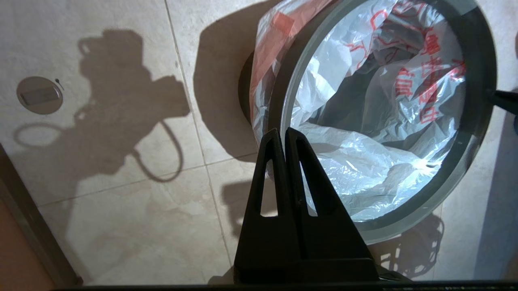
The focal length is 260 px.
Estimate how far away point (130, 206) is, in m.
0.494
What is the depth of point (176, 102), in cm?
46.8
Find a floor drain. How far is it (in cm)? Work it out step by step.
Position in the image: (39, 95)
Endpoints: (34, 112), (45, 78)
Apparent size = √((45 − 34)² + (112 − 78)²) = 36 px
Physical size ≈ 5.8 cm
Depth = focal length × physical size / apparent size = 260 × 5.8 / 36 = 41.9 cm
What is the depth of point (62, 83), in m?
0.412
